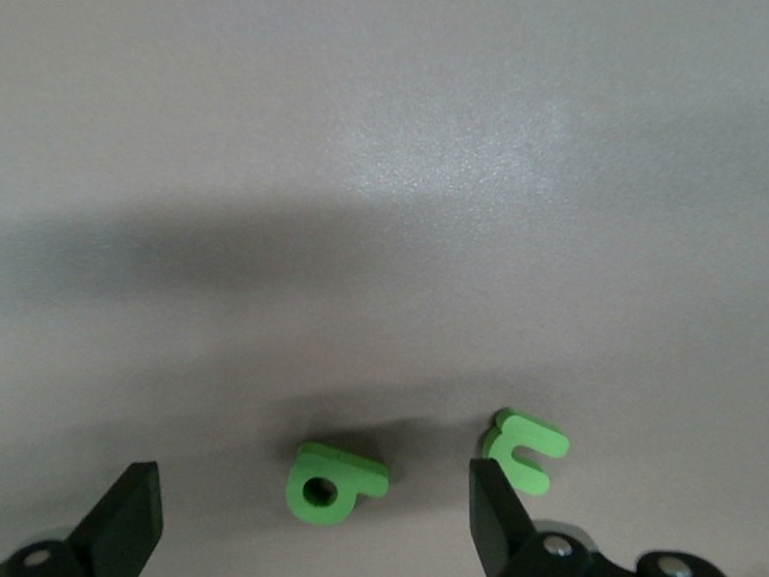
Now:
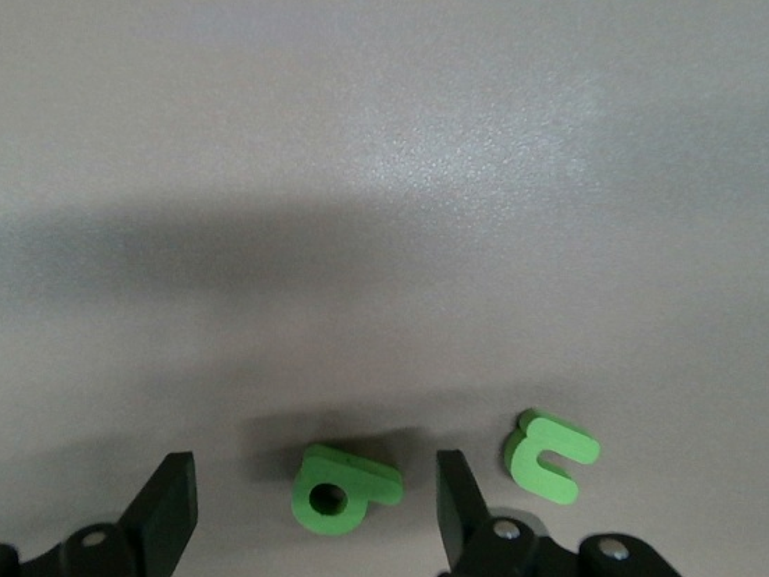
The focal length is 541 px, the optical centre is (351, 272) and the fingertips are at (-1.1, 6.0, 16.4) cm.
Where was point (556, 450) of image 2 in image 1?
[529, 446]
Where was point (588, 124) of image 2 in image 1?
[556, 147]
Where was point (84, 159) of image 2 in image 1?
[88, 161]
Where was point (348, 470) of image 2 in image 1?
[339, 465]
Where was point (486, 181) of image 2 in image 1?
[464, 199]
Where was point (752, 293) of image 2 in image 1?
[709, 300]
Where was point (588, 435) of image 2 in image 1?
[559, 432]
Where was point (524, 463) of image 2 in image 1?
[500, 457]
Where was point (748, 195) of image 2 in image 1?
[703, 211]
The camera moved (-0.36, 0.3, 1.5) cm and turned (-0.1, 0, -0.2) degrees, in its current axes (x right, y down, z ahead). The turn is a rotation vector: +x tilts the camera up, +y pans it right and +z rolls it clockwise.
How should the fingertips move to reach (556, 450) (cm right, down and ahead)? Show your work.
Match in image 1: (529, 446)
Lens distortion: small
With the camera's turn undone = (529, 446) rotated by (0.1, 0, 0.2) degrees = (528, 446)
Parallax in x = 528 − 556 = -28 px
Pixels from centre = 528 − 351 = 177 px
Depth = (focal length × move right − pixels from centre × move ahead) / parallax = (541 × (-0.36) − 177 × 1.5) / (-28) = (-194.76 − 265.5) / (-28) = -460.26 / (-28) = 16.4 cm
Right of the camera = (x − centre x) × depth / focal length = (556 − 351) × 16.4 / 541 = 6.2 cm
Down from the camera = (y − centre y) × depth / focal length = (450 − 272) × 16.4 / 541 = 5.4 cm
Offset = (right, down, depth) − fingertips = (6.2, 5.4, 16.4) − (-1.1, 6.0, 16.4) = (7.3, -0.6, 0.0) cm
Would closing now pinch that exact spot? no
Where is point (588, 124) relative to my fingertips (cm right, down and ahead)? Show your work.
Match in image 1: (556, 147)
Lens distortion: small
With the camera's turn undone = (556, 147) rotated by (0.1, 0, 0.2) degrees = (557, 147)
Parallax in x = 557 − 588 = -31 px
Pixels from centre = 557 − 351 = 206 px
Depth = (focal length × move right − pixels from centre × move ahead) / parallax = (541 × (-0.36) − 206 × 1.5) / (-31) = (-194.76 − 309) / (-31) = -503.76 / (-31) = 16.3 cm
Right of the camera = (x − centre x) × depth / focal length = (588 − 351) × 16.3 / 541 = 7.1 cm
Down from the camera = (y − centre y) × depth / focal length = (124 − 272) × 16.3 / 541 = -4.5 cm
Offset = (right, down, depth) − fingertips = (7.1, -4.5, 16.3) − (-1.1, 6.0, 16.4) = (8.2, -10.5, -0.1) cm
Would closing now pinch that exact spot? no
